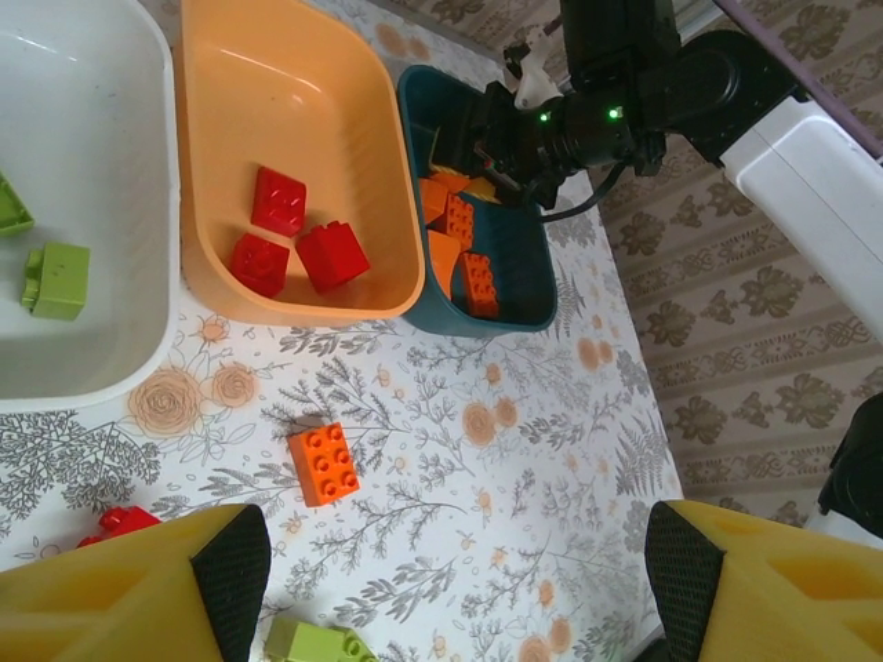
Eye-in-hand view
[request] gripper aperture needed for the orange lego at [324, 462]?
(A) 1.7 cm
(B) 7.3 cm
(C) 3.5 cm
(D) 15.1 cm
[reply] (C) 3.5 cm
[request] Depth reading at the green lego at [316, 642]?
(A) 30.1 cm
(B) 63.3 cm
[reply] (A) 30.1 cm
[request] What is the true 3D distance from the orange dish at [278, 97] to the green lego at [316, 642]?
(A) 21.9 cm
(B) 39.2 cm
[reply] (B) 39.2 cm
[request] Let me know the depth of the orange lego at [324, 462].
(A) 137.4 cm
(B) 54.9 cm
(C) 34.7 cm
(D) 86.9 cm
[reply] (C) 34.7 cm
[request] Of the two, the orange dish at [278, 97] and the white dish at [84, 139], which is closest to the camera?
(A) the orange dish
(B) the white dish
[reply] (B) the white dish
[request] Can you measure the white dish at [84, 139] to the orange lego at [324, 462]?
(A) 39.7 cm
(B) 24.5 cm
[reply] (B) 24.5 cm
